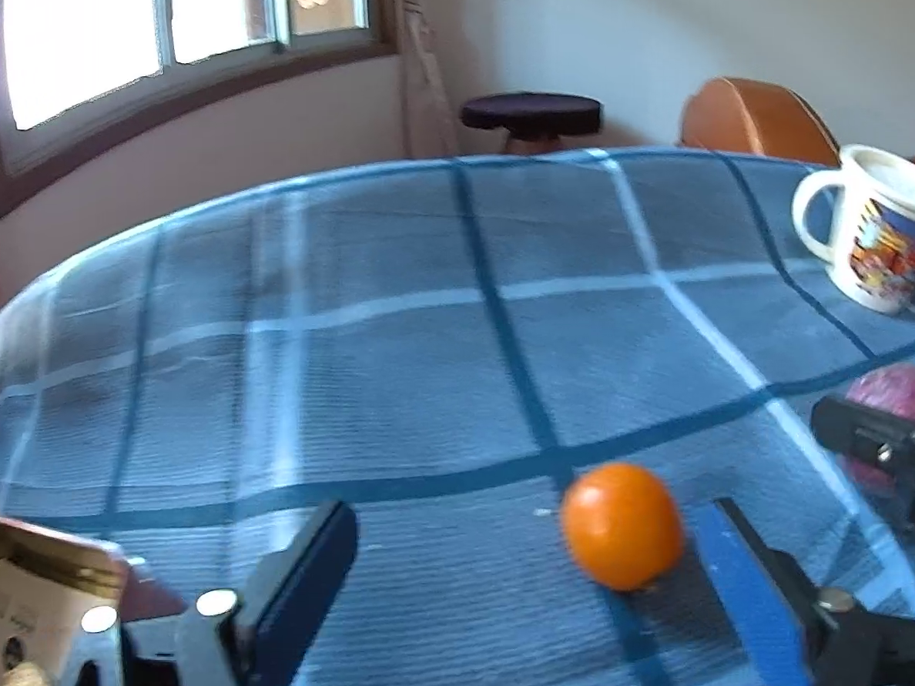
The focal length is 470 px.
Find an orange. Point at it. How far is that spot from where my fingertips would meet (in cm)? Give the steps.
Where the fingertips would meet: at (525, 497), depth: about 13.1 cm
Orange: at (618, 513), depth: about 12.9 cm
Ahead = object depth - fingertip depth = 12.9 - 13.1 = -0.2 cm
Right of the fingertips: about 2.7 cm
Down from the fingertips: about 0.5 cm
Total distance = sqrt(ahead^2 + right^2 + down^2) = sqrt((-0.2)^2 + 2.7^2 + 0.5^2) = 2.8 cm
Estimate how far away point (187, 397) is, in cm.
18.9
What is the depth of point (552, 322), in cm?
23.6
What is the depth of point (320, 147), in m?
1.48
